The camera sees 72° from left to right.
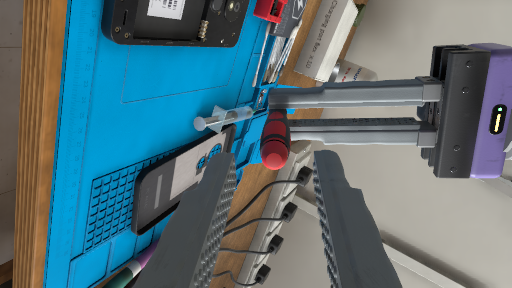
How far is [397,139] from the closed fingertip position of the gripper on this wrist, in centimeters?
11.0

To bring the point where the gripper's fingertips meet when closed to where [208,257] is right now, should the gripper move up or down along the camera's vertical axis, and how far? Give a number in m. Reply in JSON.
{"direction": "down", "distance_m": 0.023}

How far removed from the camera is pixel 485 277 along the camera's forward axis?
2.538 feet

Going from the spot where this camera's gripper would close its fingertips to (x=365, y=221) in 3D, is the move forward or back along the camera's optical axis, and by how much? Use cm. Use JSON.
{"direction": "back", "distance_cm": 6.1}

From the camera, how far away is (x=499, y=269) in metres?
0.757

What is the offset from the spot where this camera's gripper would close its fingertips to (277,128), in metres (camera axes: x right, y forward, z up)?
(0.003, 0.027, 0.020)

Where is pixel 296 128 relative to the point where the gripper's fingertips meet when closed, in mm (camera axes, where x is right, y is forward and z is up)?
(19, 75, 22)

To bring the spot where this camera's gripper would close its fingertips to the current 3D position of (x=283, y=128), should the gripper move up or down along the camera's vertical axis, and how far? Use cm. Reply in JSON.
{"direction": "up", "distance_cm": 2.0}

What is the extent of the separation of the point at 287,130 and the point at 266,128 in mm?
12

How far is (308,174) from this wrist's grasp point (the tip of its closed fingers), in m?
0.563

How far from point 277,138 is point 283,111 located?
0.198ft

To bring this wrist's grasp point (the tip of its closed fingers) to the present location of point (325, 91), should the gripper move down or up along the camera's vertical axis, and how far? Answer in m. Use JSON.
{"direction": "up", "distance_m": 0.046}

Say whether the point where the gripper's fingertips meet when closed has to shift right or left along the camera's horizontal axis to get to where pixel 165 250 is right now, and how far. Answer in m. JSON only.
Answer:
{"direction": "left", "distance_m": 0.034}

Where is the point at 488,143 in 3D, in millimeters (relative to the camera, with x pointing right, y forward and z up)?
(143, 216, 0)

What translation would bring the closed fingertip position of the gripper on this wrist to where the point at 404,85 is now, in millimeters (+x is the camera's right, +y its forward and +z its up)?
(85, 54, 48)

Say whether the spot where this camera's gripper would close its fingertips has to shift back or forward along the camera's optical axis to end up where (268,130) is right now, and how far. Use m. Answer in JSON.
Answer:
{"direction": "forward", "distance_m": 0.027}

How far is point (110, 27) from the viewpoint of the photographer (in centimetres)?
19.0

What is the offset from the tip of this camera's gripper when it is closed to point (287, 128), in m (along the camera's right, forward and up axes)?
(0.010, 0.036, 0.020)

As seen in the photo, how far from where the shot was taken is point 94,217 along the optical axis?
10.35 inches

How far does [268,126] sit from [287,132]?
0.012m
